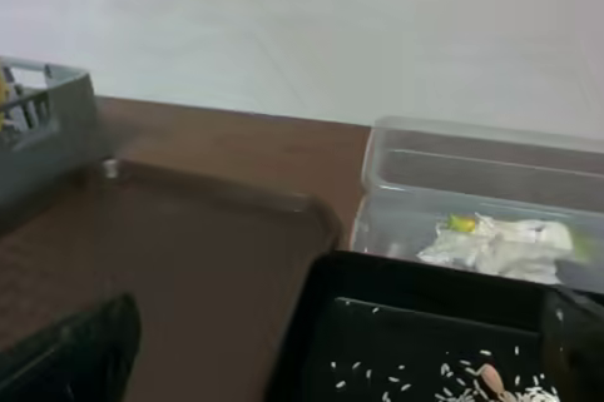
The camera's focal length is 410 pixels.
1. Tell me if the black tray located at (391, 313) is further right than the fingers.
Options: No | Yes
Yes
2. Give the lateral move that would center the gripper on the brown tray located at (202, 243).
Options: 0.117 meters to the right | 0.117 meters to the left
0.117 meters to the left
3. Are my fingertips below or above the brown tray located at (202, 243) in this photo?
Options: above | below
below
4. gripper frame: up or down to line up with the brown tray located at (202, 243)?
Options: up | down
down
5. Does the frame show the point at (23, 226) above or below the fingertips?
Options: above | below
above
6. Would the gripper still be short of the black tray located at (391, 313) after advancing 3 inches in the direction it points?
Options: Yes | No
Yes
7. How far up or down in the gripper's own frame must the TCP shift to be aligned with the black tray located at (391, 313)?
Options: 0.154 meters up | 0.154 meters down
0.154 meters down
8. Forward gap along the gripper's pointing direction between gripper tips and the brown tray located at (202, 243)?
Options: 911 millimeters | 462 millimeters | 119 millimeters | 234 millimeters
234 millimeters
